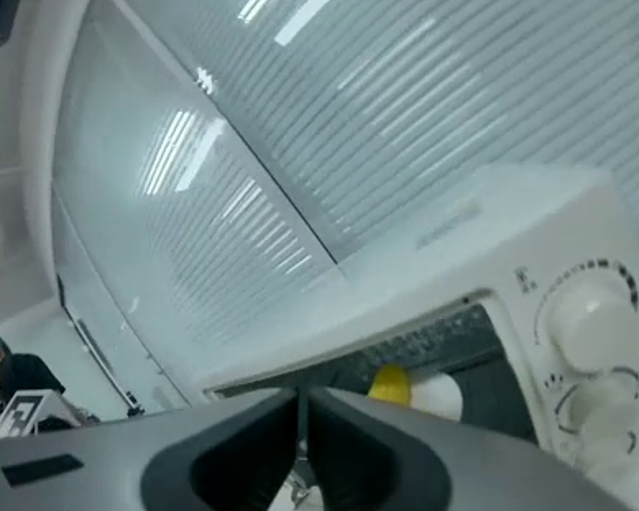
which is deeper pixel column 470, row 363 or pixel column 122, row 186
pixel column 122, row 186
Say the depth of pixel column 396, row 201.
357mm
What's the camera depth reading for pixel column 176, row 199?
546mm
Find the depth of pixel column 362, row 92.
324mm
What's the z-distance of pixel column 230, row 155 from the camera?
442mm
